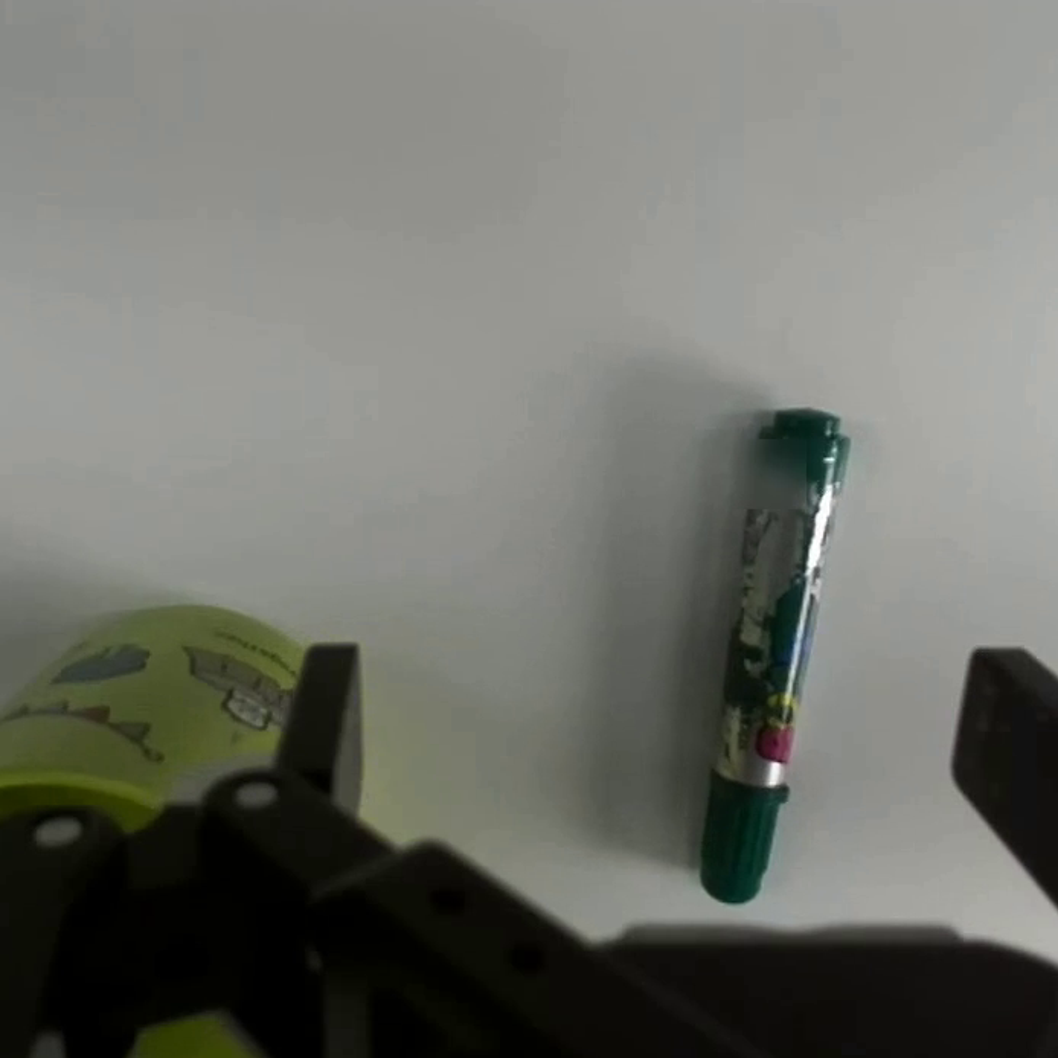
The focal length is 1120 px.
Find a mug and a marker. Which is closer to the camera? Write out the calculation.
Mug: pixel (133, 679), depth ~ 21.4 cm
Marker: pixel (773, 656), depth ~ 25.5 cm
Depths: 21.4 < 25.5
Closer to the camera: mug
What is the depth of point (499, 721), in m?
0.28
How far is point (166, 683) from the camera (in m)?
0.21
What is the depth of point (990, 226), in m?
0.25
